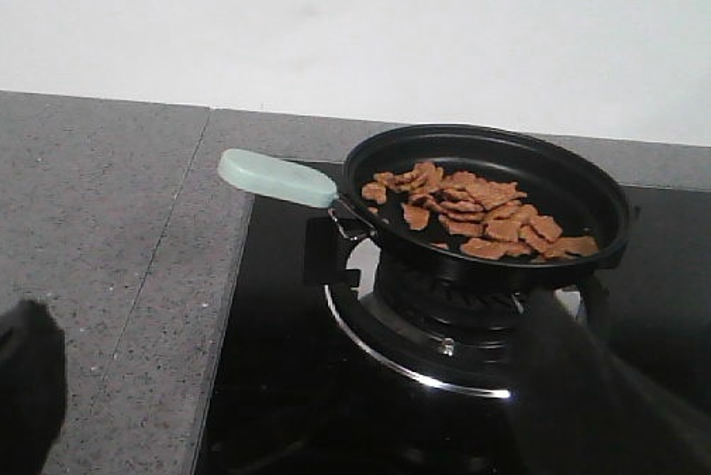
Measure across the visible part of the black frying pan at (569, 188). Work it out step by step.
Actual span ≈ 22.0 cm
Edge pixels: (222, 157), (627, 238)
Span in the image = √((627 − 222)² + (238 − 157)²) = 413 px
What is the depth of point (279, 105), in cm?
68.3
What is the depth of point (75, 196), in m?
0.54
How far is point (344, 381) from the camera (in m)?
0.39
